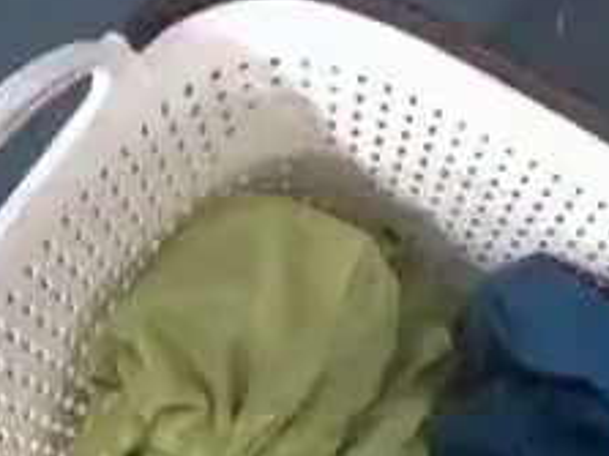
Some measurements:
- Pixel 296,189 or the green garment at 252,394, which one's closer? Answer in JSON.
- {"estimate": "green garment at 252,394"}
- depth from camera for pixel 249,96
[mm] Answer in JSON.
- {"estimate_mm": 397}
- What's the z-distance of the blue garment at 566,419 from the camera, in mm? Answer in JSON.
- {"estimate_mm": 422}
